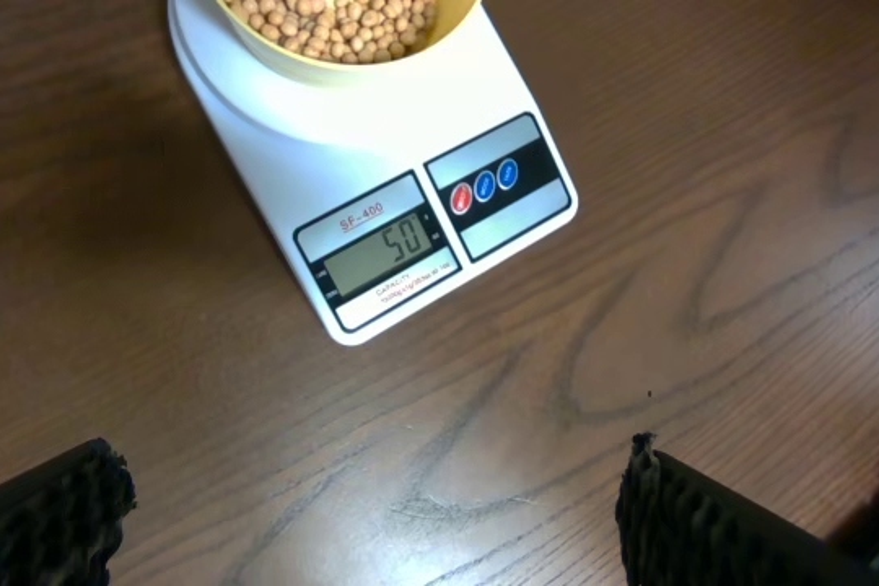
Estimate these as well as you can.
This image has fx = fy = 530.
**Question:** What is the projected distance from the fingertips to the bowl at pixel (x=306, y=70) along the approach direction?
**Answer:** About 5.8 inches.

**Question:** Is the scale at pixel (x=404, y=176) positioned to the left or right of the gripper in this frame?
**Answer:** From what I can see, right.

**Question:** Lateral offset, tool tip to the bowl?
**Answer:** Probably 1.1 inches left.

**Question:** in gripper frame, up/down to the scale?
**Answer:** Move 0.4 inches up.

**Question:** how far is the hand from the display at the finger tips
**Answer:** Something like 6.7 inches.

